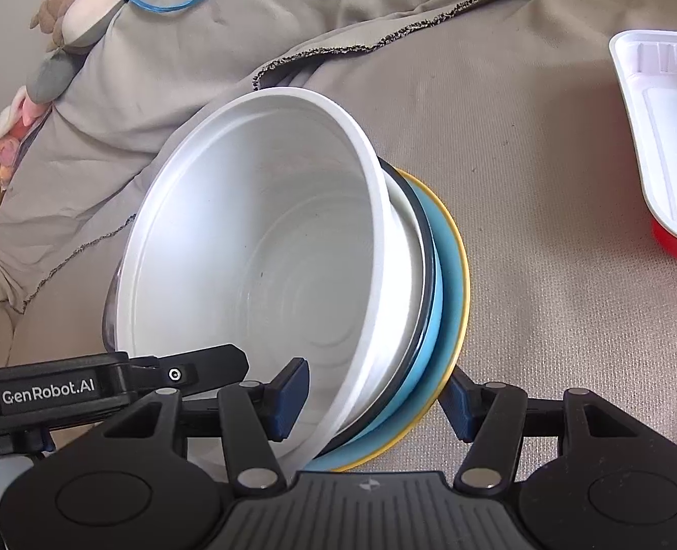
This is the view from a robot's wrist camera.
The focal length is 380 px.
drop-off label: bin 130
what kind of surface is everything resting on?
it's all on a greyish-beige fabric cover that looks like it's over a sofa or bed.
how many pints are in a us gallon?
8 pints
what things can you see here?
there's a stack of bowls or basins in white, blue and other colours, a white tray with something red under it, and some plush-looking things in the corner.
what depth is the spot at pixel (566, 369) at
about 14.8 cm
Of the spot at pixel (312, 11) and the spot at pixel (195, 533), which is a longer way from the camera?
the spot at pixel (312, 11)
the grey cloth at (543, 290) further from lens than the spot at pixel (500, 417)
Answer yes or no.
yes
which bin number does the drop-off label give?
the label says bin 130.
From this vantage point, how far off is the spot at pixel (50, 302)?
about 71.0 cm
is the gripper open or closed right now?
it's open, with its two fingers spread apart.
